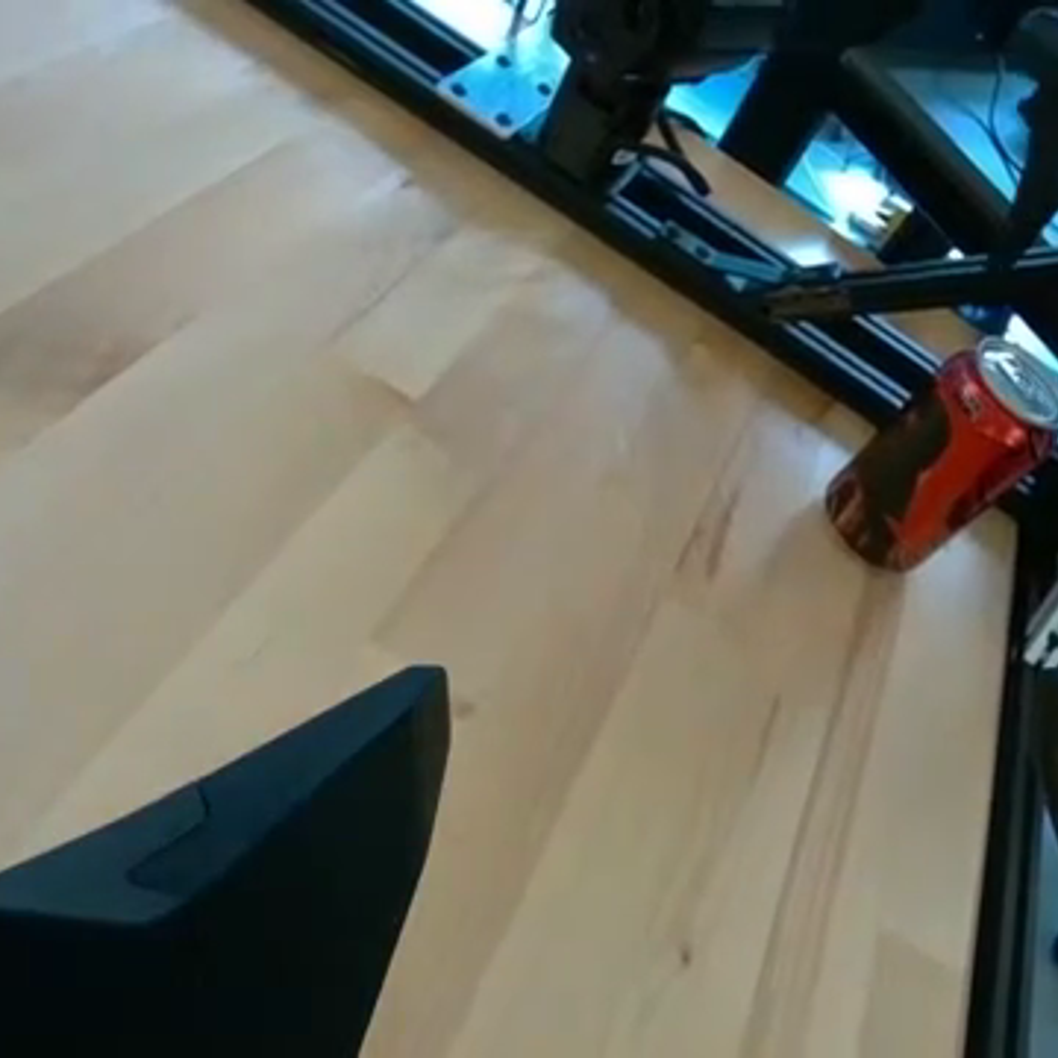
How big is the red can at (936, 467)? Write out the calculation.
True size ≈ 13.0 cm
Edge pixels: (855, 549), (1040, 364)
Size in the image = √((1040 − 855)² + (549 − 364)²) = 262 px
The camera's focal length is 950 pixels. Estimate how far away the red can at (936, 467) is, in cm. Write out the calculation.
Depth = focal length × true size / size in the image = 950 × 13.0 / 262 = 47.1 cm
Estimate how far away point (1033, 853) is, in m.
0.449
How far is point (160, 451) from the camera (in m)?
0.364
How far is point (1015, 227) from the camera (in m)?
0.413
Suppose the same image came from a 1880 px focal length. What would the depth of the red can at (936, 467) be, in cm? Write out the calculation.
Depth = focal length × true size / size in the image = 1880 × 13.0 / 262 = 93.3 cm
